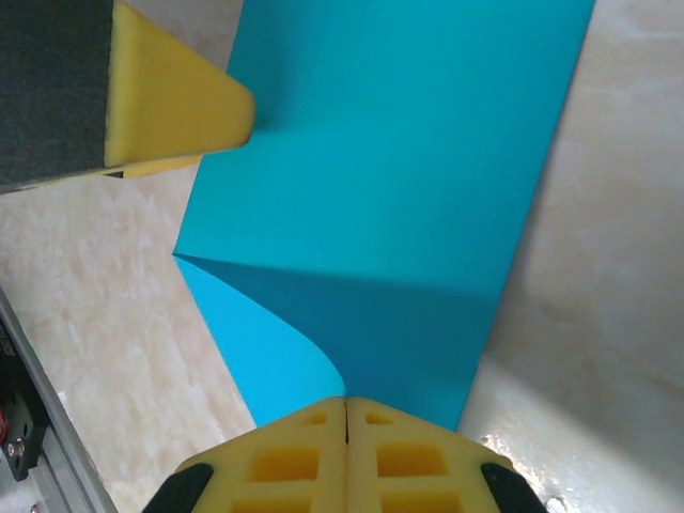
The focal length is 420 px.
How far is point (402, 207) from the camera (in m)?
0.113
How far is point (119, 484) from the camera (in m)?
0.250
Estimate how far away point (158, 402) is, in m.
0.224
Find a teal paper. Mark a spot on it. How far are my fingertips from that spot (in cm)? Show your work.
Where the fingertips would meet: at (345, 419), depth ≈ 9.3 cm
Teal paper: at (364, 221), depth ≈ 11.5 cm
Ahead = object depth − fingertip depth = 11.5 − 9.3 = 2.2 cm
Right of the fingertips ≈ 0.6 cm
Down from the fingertips ≈ -4.6 cm
Straight-line distance = √(ahead² + right² + down²) = √(2.2² + 0.6² + (-4.6)²) = 5.1 cm
